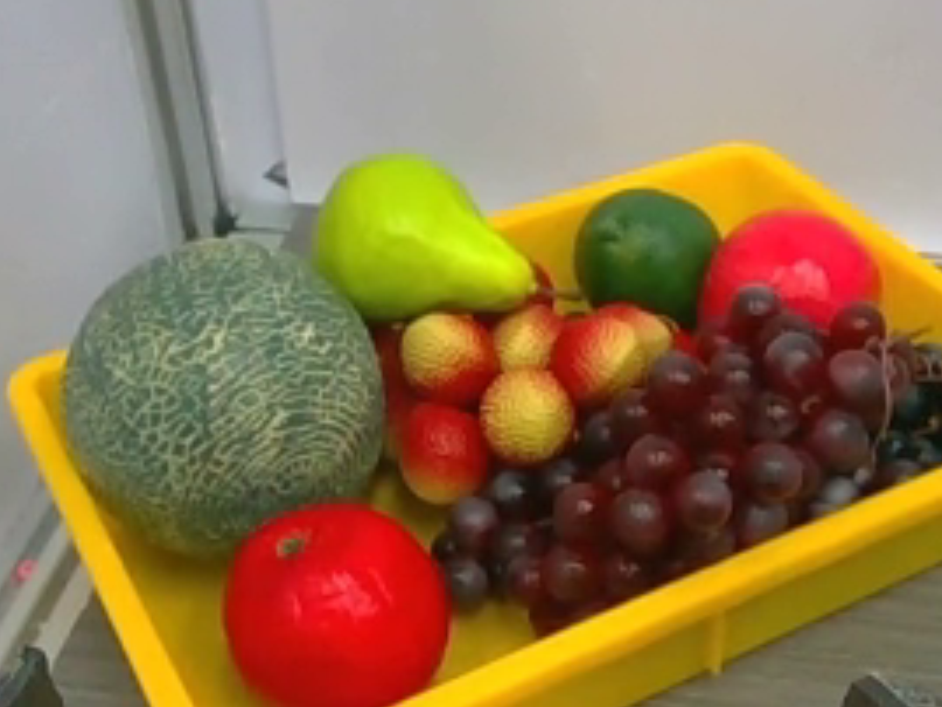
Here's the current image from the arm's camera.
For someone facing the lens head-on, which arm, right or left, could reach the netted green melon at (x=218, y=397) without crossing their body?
right

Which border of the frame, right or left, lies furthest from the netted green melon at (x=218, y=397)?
right

